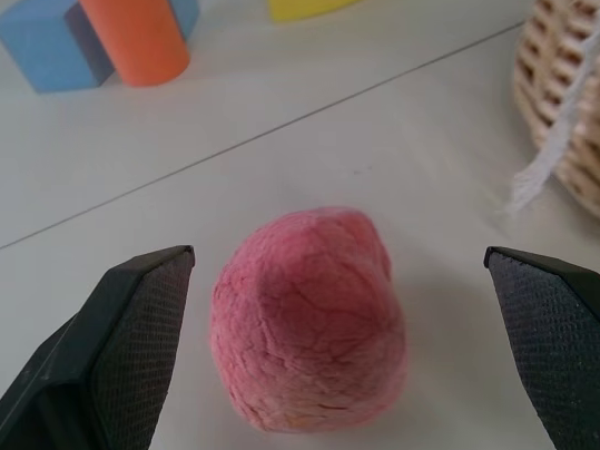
Q: From this photo, how wide is the peach (centimeters)? Roughly is fine. Leave out the unit.
A: 5
Q: Say the depth of the peach. Give it in centimeters. Roughly is fine. Leave out the unit.
A: 11
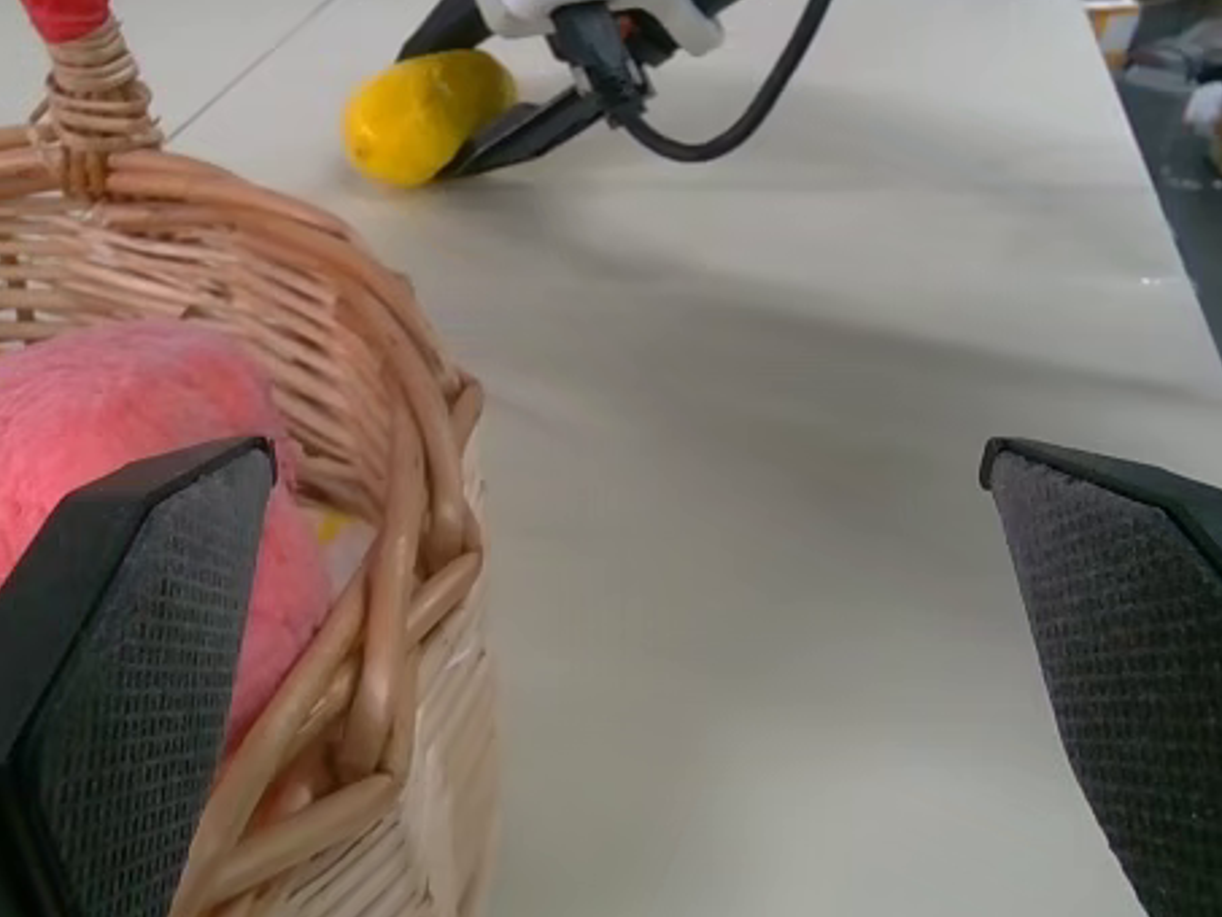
Q: From this photo, how wide is the lemon (centimeters)? Roughly is fine. Leave out the unit.
A: 4
Q: Say the depth of the peach. Give it in centimeters. Roughly is fine. Leave out the unit.
A: 13
